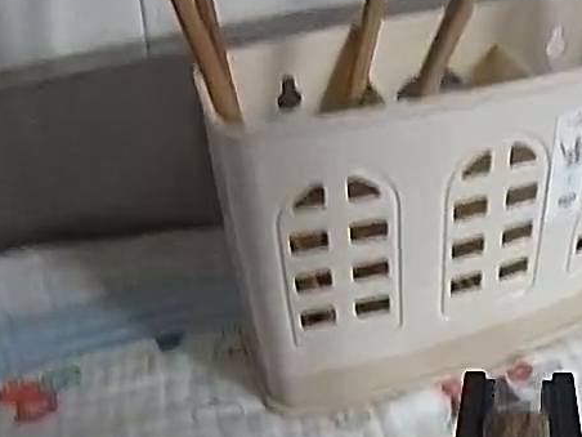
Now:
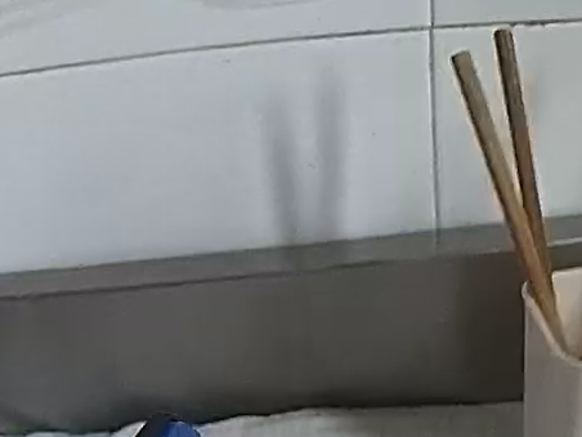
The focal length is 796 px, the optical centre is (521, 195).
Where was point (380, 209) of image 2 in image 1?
[86, 21]
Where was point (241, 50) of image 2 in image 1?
out of view
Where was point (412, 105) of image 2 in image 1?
out of view
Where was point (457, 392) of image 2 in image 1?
[183, 215]
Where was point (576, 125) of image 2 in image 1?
out of view
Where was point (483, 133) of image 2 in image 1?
out of view
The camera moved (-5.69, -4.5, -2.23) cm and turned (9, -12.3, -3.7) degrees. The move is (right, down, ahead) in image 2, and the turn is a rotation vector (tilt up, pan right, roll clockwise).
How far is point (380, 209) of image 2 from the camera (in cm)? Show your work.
In image 1: (86, 21)
Lens distortion: too large to triangulate
Estimated depth ≈ 40.8 cm
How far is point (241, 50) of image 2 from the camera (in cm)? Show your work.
In image 1: out of view, so can't triangulate
Estimated depth ≈ 35.3 cm
